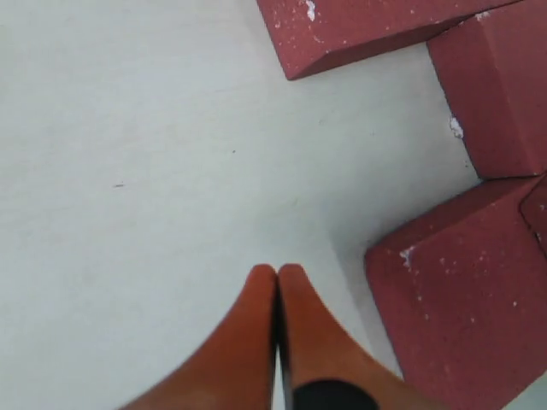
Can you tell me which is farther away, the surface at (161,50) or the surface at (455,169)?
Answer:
Looks like the surface at (455,169).
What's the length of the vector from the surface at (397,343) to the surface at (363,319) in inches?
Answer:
About 1.0 inches.
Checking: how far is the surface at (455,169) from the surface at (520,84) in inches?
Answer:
Estimated: 3.0 inches.
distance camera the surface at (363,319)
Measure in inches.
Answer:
I'd say 11.3 inches.
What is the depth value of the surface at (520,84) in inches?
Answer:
11.6 inches from the camera.
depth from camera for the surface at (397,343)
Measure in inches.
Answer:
Maybe 11.1 inches.
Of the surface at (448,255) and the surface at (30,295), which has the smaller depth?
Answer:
The surface at (30,295) is nearer.
